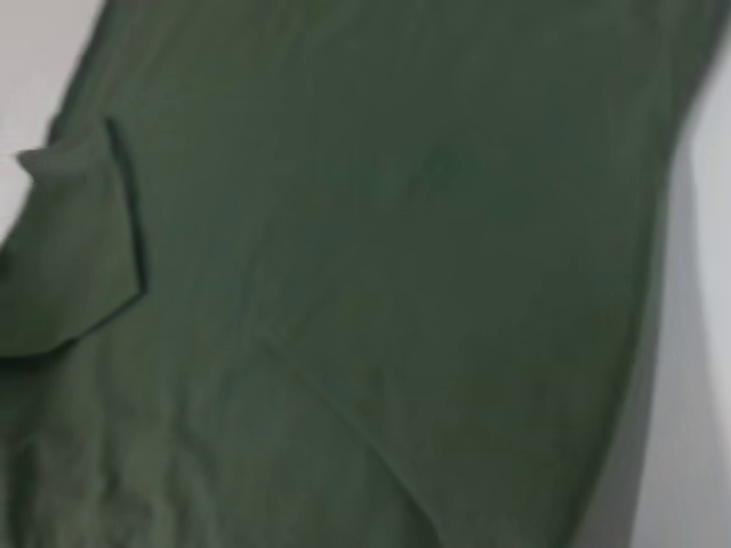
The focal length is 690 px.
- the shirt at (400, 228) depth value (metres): 0.307
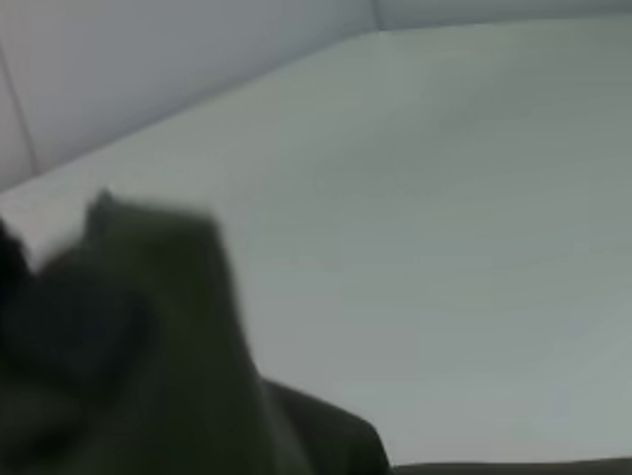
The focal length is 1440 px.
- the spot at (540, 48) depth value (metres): 1.098
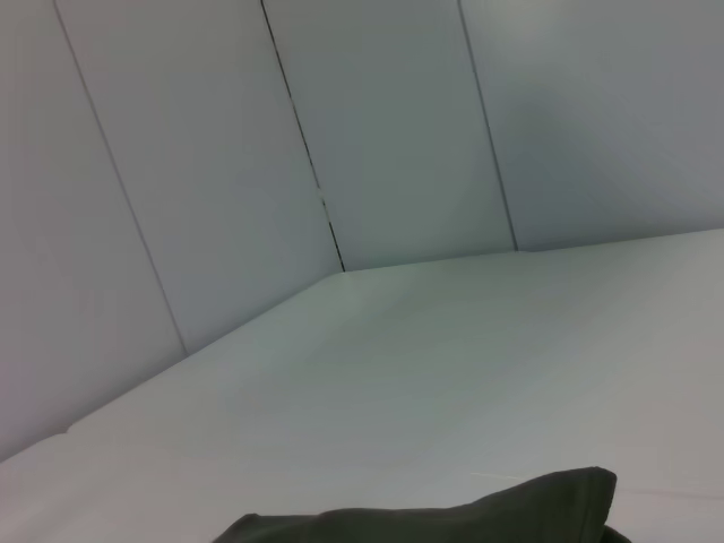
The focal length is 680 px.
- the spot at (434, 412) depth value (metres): 0.618
